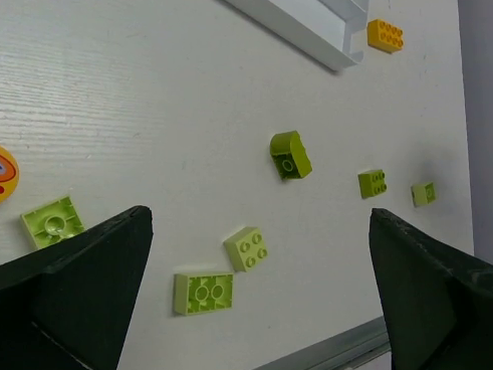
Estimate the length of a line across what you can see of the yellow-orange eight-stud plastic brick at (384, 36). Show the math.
Physical span ≈ 3.9 cm
Edges: (379, 48), (391, 24)
Span in pixels = sqrt((391 - 379)^2 + (48 - 24)^2) = 27 px
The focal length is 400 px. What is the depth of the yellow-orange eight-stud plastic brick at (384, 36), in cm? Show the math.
Distance = focal length * physical span / span in pixels = 400 * 3.9 / 27 = 57.8 cm
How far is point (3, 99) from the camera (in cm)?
26.2
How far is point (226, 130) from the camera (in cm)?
38.7
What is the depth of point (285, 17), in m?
0.41
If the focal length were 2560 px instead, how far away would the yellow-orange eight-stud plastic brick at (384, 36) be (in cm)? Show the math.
Distance = focal length * physical span / span in pixels = 2560 * 3.9 / 27 = 369.8 cm
